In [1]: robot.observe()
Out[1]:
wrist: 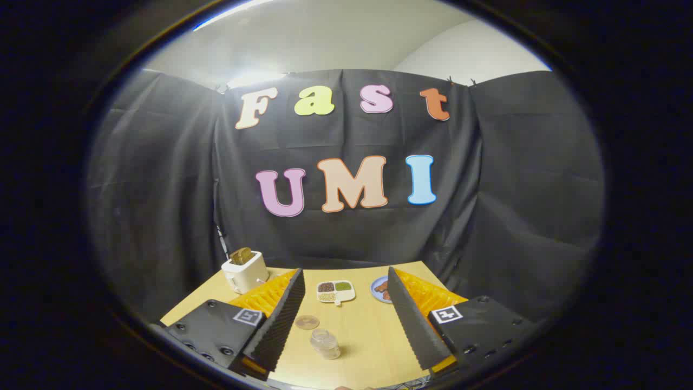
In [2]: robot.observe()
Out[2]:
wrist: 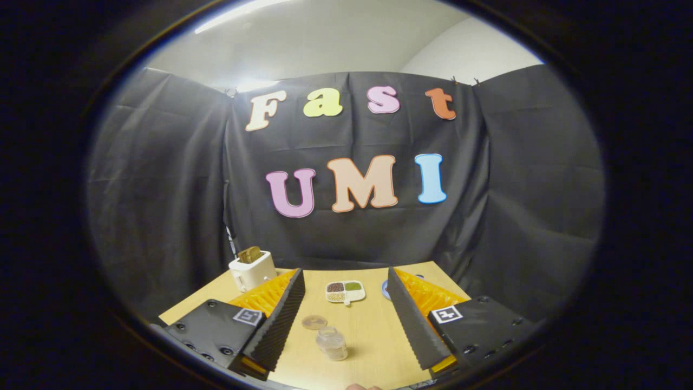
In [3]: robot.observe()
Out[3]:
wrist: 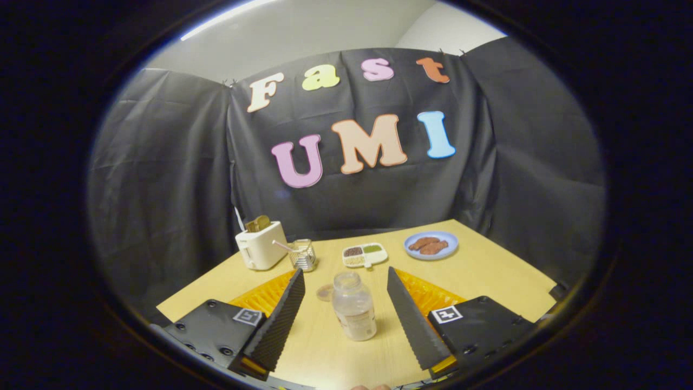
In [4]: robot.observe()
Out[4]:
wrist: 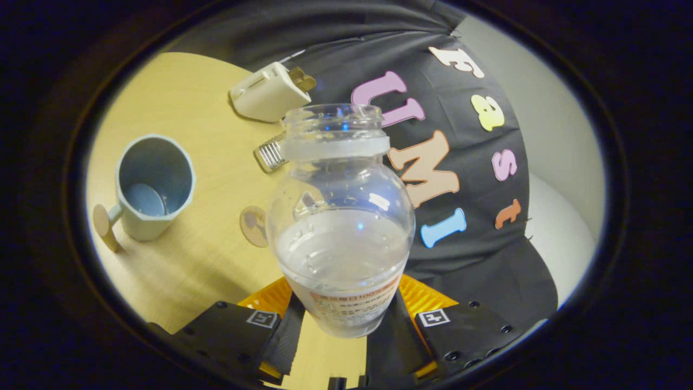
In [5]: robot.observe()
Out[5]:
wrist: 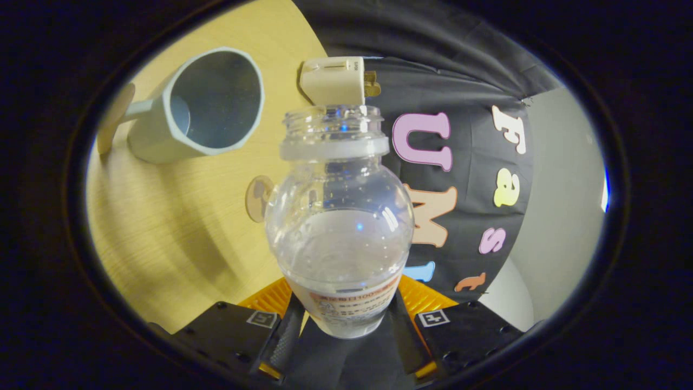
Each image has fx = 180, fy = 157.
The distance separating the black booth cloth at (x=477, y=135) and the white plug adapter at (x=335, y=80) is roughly 81.4 cm.
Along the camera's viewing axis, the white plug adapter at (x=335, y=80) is 30.9 cm out.
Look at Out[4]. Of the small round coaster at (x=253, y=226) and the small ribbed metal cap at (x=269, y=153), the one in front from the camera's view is the small round coaster.
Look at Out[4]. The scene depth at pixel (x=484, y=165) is 75.4 cm.
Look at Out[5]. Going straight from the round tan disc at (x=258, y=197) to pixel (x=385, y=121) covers 70.2 cm.
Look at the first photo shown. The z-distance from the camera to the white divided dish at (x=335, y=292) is 64.5 cm.
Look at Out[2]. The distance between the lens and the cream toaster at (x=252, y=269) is 55.8 cm.
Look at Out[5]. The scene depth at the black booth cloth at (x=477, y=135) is 70.3 cm.
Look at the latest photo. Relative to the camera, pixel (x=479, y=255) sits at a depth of 86.3 cm.
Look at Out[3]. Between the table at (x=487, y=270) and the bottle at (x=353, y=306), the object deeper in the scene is the table.
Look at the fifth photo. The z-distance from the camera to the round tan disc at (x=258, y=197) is 26.7 cm.
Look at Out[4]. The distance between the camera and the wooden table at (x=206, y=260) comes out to 14.3 cm.
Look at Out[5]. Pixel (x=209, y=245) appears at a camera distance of 14.8 cm.
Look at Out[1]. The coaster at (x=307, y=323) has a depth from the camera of 44.9 cm.
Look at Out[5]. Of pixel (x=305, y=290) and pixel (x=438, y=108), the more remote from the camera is pixel (x=438, y=108).
